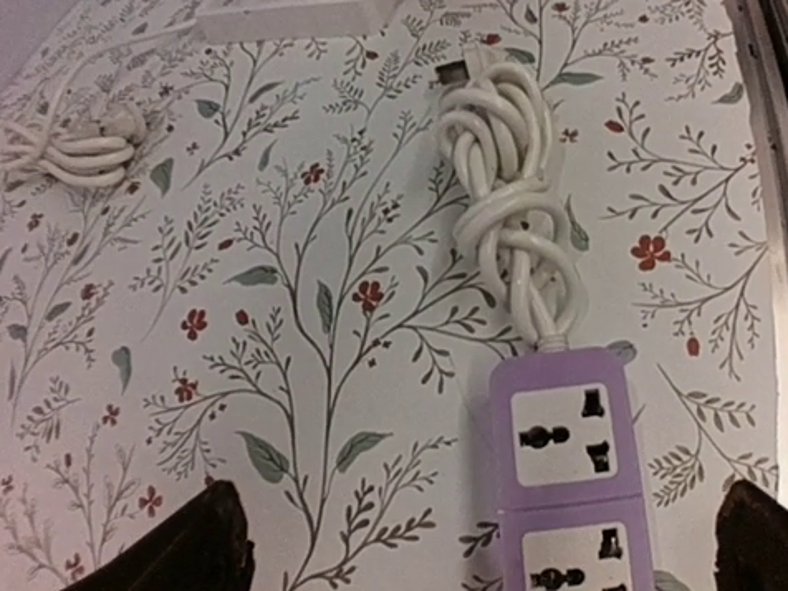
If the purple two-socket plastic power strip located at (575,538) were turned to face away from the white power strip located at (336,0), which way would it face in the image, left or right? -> right
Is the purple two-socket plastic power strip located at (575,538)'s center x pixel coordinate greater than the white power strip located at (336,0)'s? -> yes
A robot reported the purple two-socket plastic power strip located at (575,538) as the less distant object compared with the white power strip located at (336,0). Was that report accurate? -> yes
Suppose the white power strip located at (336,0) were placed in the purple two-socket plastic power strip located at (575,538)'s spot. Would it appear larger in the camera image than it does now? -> yes
